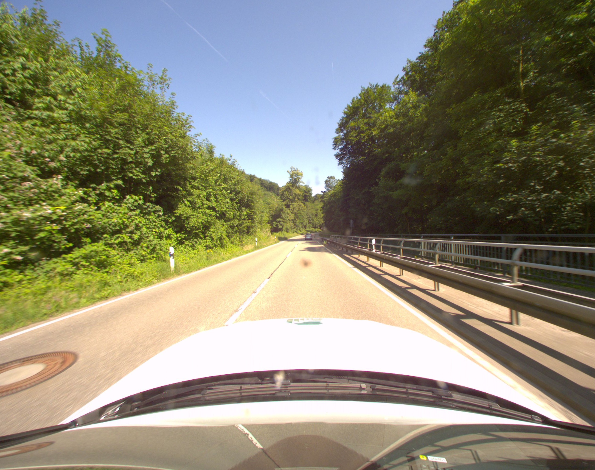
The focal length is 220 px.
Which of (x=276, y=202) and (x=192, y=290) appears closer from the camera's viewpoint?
(x=192, y=290)

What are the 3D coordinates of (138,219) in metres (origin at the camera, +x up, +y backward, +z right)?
(0.60, -9.22, -6.77)

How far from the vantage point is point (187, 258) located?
1150 centimetres

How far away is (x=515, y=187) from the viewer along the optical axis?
952 centimetres

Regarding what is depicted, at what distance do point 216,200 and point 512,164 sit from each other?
15.9m

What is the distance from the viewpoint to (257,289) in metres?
6.36

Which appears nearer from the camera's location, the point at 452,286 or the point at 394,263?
the point at 452,286

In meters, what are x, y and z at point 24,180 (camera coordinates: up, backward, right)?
(1.51, -6.40, -7.97)

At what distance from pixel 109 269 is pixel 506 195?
16.4m

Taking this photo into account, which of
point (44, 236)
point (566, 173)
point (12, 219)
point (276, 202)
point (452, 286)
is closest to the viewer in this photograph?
point (452, 286)

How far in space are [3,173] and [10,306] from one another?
3438 mm

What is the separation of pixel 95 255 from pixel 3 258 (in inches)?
80.1

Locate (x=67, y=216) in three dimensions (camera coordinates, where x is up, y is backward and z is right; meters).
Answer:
(0.49, -6.37, -6.71)

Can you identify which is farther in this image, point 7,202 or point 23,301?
point 7,202

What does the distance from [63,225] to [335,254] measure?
1386cm

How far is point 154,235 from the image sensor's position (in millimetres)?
10870

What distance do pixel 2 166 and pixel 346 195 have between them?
44.3 m

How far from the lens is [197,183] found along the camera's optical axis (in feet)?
47.5

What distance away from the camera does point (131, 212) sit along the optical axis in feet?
30.1

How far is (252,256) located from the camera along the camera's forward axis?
16.3 meters

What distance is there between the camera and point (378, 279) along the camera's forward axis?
23.2 ft

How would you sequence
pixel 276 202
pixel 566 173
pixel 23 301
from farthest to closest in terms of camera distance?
pixel 276 202 → pixel 566 173 → pixel 23 301

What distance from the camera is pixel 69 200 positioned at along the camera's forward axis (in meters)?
6.32
